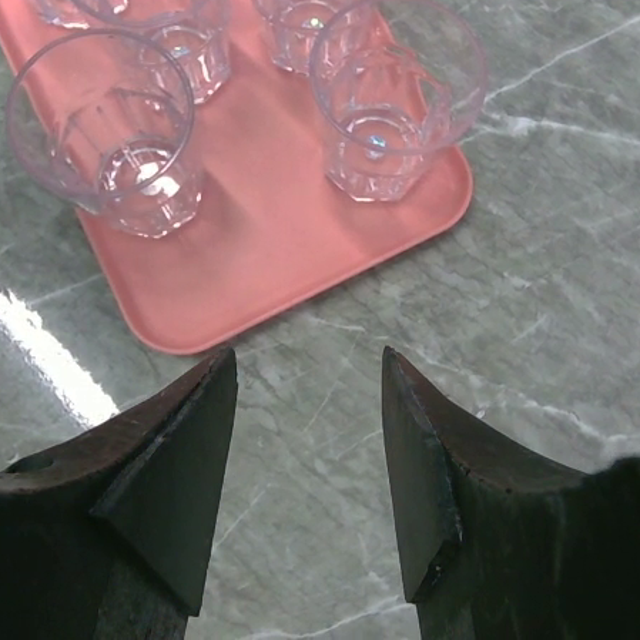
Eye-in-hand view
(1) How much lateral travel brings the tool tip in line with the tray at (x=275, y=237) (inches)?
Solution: 1.0 in left.
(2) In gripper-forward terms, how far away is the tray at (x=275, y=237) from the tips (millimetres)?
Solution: About 159 mm.
